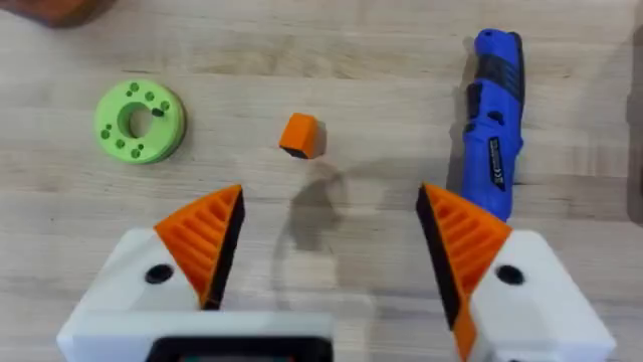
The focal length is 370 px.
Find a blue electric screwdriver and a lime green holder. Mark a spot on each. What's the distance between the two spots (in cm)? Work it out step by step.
Blue electric screwdriver: at (496, 89), depth: about 35.1 cm
Lime green holder: at (137, 95), depth: about 37.9 cm
Gap across the image: about 35.8 cm
Depth gap = 37.9 - 35.1 = 2.8 cm
Distance = sqrt(gap across the image^2 + depth gap^2) = sqrt(35.8^2 + 2.8^2) = 35.9 cm
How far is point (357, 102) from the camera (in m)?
0.392
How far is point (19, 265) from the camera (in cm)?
39.8
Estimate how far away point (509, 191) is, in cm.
34.3
